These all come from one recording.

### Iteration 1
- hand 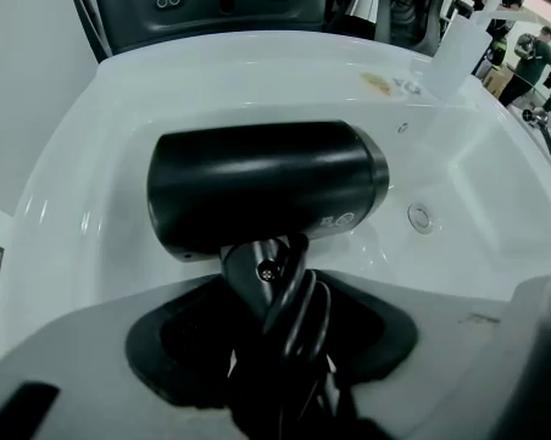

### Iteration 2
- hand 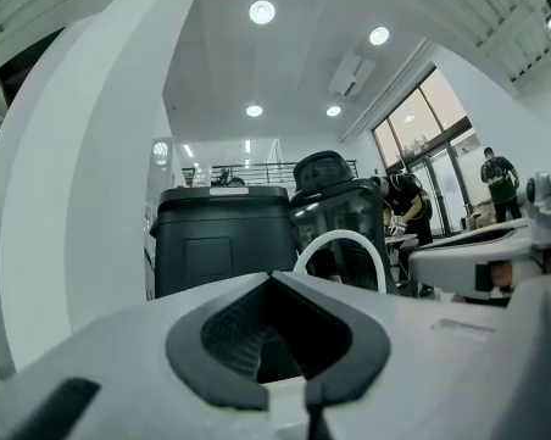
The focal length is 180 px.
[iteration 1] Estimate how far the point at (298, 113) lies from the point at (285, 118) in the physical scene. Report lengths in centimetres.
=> 1.3cm
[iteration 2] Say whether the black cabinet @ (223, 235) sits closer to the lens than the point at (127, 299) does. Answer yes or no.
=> no
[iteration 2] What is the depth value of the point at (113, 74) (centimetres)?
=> 20.8cm
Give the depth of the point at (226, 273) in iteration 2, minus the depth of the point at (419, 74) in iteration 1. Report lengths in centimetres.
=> 40.6cm
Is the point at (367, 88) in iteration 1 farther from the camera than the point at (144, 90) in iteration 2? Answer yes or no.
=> no
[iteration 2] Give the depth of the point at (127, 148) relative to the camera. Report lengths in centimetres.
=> 30.4cm
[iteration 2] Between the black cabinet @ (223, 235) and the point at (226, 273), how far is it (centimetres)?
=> 12.5cm
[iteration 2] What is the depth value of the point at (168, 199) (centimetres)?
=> 55.3cm
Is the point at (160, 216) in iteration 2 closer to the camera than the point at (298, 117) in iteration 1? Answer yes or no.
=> no
